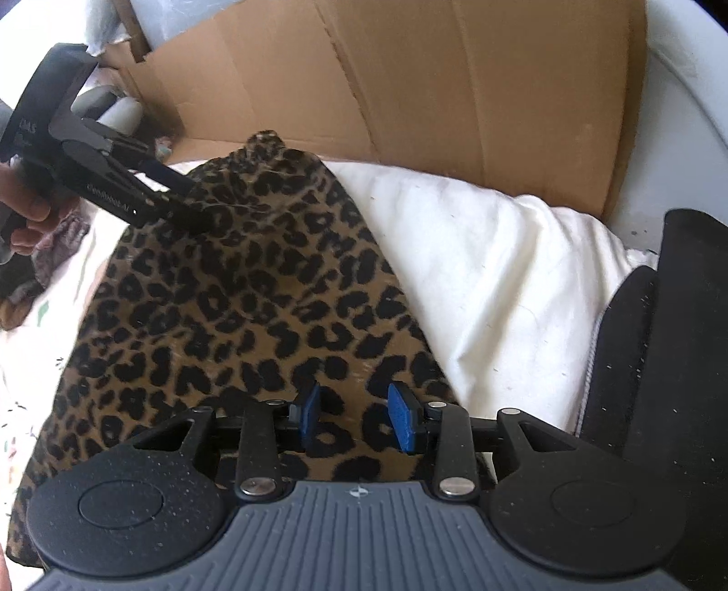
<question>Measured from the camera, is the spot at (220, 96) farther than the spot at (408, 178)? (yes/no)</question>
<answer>Yes</answer>
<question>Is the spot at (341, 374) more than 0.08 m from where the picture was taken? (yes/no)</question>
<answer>Yes</answer>
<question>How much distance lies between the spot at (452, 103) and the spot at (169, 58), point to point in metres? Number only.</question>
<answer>0.49</answer>
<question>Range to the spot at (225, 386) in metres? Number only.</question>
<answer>0.17</answer>
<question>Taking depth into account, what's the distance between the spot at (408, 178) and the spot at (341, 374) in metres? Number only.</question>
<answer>0.19</answer>
